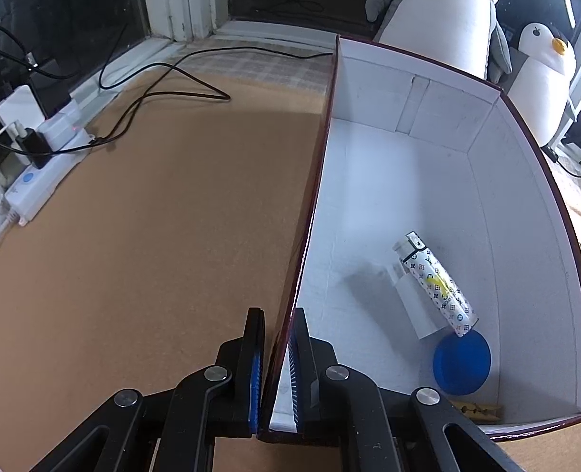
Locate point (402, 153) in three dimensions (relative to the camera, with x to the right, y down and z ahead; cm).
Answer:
(12.4, -9.2, 29.9)

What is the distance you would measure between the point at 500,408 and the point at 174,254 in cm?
29.6

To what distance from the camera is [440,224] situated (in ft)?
0.827

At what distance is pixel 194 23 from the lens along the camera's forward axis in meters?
0.425

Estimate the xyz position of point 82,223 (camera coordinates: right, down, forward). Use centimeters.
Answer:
(-19.6, -1.3, 22.6)

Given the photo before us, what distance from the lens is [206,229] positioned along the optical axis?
0.232 meters

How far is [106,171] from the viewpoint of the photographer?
262 mm

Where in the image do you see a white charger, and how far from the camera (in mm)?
(417,310), 188 mm

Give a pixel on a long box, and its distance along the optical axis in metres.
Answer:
[448,172], 0.292 metres

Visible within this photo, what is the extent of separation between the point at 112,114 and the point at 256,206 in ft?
0.851

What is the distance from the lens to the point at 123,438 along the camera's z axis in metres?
0.049

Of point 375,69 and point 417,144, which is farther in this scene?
point 417,144

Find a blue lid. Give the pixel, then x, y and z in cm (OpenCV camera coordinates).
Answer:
[463,360], at (12.6, 8.9, 17.1)

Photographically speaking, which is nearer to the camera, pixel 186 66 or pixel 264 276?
pixel 264 276

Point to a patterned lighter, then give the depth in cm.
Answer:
[439, 284], 18.1 cm

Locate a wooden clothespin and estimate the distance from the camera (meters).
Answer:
(477, 411), 0.155 meters

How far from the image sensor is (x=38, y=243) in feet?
0.689

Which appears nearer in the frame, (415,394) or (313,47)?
(415,394)

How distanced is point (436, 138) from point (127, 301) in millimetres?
365

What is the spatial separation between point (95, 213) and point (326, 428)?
0.878 feet

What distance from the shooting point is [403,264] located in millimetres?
200

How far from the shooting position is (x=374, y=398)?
6.8 cm
